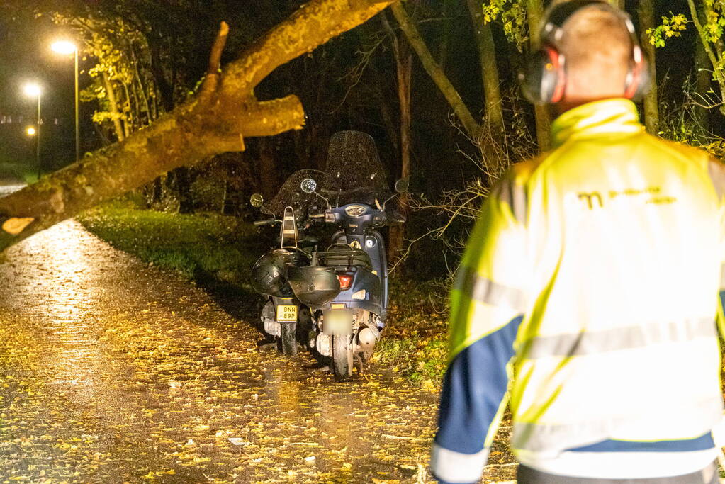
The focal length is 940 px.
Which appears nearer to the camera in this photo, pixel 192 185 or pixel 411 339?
pixel 411 339

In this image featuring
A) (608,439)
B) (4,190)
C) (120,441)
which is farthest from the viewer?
(4,190)

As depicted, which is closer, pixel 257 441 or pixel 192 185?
pixel 257 441

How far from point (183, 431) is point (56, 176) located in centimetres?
338

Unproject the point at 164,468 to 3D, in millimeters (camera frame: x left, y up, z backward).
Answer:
(1261, -1447, -5992)

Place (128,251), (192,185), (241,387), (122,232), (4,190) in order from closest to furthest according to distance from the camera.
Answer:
(241,387), (128,251), (122,232), (192,185), (4,190)

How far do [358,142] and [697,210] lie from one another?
24.9 feet

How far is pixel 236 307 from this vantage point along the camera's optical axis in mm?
13047

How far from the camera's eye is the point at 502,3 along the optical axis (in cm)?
981

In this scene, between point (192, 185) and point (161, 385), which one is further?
point (192, 185)

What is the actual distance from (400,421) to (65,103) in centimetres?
6232

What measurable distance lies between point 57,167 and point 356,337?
7223cm

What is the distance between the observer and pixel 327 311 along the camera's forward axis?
26.8ft

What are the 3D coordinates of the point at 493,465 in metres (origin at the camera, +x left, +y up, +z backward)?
(-0.84, -1.42, -5.99)

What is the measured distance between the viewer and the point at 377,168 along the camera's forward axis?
9477mm

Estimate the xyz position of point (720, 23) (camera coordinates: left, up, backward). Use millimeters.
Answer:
(-3028, 1853, -7949)

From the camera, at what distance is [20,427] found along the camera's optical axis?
22.7 feet

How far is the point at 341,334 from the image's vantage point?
8.23 metres

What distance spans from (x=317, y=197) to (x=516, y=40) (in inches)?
120

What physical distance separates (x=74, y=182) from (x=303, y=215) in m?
5.71

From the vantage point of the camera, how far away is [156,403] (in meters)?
7.72

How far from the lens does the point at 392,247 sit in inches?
635

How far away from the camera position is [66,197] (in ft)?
12.5
